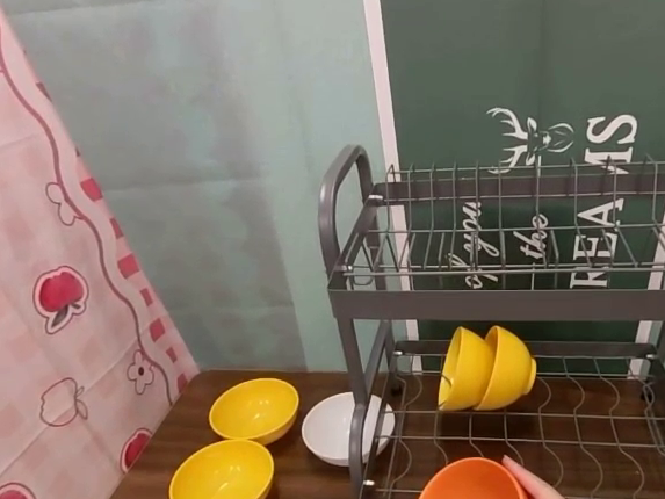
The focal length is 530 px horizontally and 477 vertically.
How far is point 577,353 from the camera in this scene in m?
0.65

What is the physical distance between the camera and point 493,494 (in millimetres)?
423

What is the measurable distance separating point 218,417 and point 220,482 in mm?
124

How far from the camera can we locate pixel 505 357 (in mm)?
561

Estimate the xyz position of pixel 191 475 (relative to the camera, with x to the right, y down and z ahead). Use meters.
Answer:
(-0.155, 0.276, 0.593)

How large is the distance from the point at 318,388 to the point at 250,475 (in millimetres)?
211

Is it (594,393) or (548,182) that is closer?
(548,182)

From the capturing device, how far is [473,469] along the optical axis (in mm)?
435

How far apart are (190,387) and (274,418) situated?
19.7 centimetres

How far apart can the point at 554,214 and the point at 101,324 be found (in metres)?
0.55

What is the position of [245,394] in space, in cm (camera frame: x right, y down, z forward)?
(-11.3, 21.2, 70.9)

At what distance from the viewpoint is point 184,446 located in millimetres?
747

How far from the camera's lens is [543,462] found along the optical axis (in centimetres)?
58.9

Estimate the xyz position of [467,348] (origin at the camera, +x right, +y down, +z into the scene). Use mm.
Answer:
(151, 123, 581)

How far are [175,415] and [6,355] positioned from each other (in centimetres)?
28.5

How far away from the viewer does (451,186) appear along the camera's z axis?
23.02 inches

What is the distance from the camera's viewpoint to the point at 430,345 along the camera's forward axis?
0.71 metres

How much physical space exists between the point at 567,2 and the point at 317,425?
0.56 metres

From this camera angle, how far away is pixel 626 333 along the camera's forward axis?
643 mm
